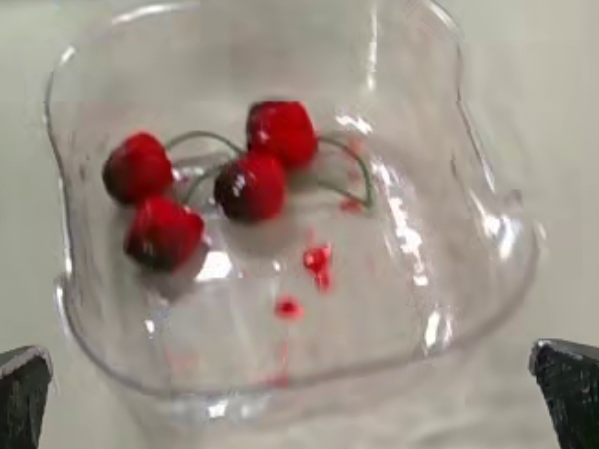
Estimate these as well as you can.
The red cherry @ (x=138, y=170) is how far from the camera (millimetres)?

about 299 millimeters

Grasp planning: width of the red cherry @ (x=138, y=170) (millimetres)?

about 28 millimeters

